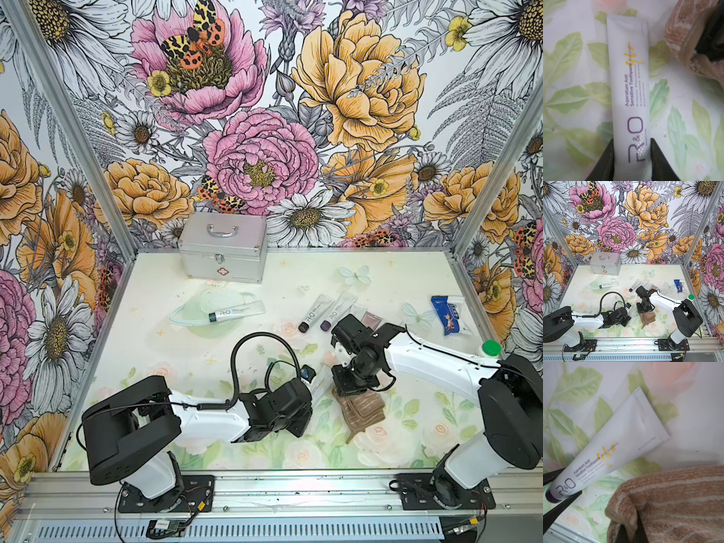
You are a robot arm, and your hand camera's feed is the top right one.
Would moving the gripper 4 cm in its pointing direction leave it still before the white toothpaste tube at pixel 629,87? No.
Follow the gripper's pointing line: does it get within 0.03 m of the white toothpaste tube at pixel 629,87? No.
